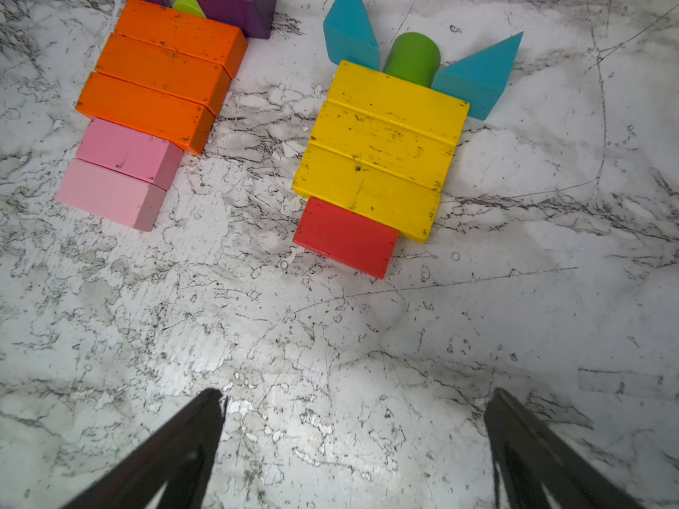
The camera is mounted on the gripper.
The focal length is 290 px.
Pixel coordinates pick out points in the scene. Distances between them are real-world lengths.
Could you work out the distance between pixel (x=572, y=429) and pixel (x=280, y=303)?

Approximately 190 mm.

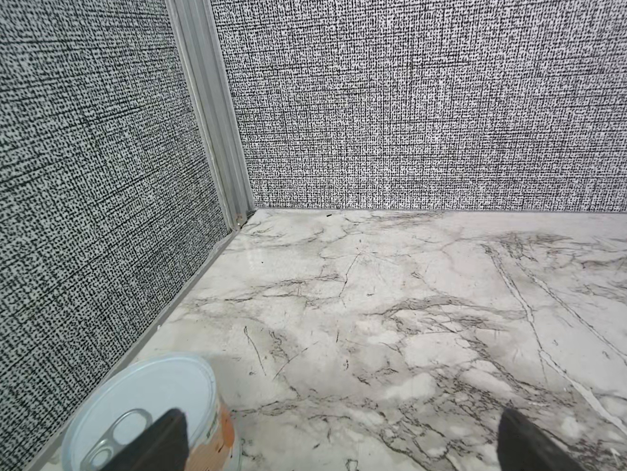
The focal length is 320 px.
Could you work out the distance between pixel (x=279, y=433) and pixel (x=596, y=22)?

Approximately 519 mm.

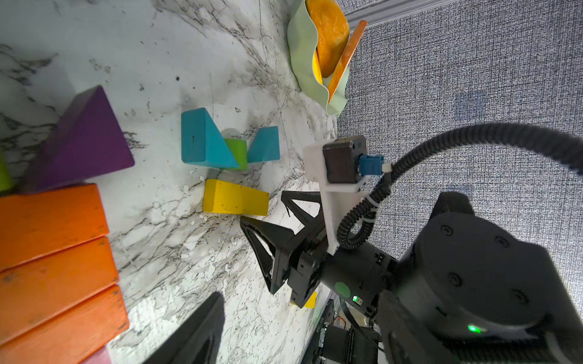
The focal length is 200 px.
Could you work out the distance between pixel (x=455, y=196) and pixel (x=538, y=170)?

Approximately 578 mm.

